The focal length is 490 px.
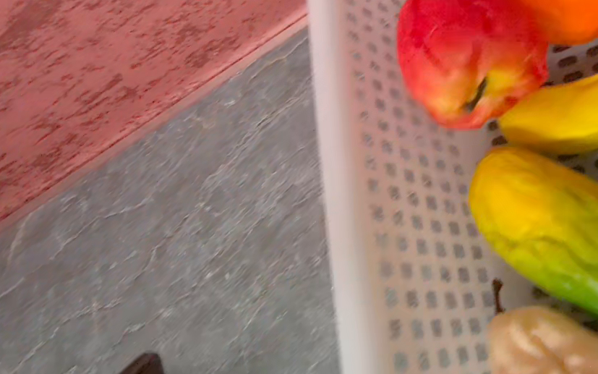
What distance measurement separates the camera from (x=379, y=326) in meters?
0.179

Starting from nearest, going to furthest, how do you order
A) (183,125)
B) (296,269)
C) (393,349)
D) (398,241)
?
(393,349), (398,241), (296,269), (183,125)

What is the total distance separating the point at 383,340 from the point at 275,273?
0.566 ft

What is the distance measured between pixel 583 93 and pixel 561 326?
10.0 centimetres

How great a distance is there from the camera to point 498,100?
0.204 m

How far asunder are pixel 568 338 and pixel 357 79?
0.435ft

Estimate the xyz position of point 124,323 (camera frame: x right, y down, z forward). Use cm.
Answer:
(-12.7, 9.3, 42.4)

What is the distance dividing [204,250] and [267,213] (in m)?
0.061

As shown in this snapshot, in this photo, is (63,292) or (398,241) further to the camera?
(63,292)

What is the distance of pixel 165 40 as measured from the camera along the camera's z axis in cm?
41.7

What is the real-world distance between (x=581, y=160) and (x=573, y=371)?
10.4 cm

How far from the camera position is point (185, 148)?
43.8 cm

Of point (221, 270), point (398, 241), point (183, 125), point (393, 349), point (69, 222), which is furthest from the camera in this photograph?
point (69, 222)

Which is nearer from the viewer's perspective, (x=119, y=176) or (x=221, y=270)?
(x=221, y=270)

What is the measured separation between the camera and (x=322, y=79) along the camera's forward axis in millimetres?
215

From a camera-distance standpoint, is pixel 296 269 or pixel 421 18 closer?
pixel 421 18

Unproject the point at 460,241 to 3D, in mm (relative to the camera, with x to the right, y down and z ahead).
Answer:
(79, 25, 232)

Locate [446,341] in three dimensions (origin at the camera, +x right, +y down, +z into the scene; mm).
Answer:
(61, 58, 201)

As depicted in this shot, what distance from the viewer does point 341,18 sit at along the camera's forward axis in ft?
0.752

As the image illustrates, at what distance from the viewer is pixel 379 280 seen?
18.7cm

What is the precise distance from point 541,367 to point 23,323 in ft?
1.527

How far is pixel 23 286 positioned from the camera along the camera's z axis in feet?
1.719

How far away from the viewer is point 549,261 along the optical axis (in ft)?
0.618
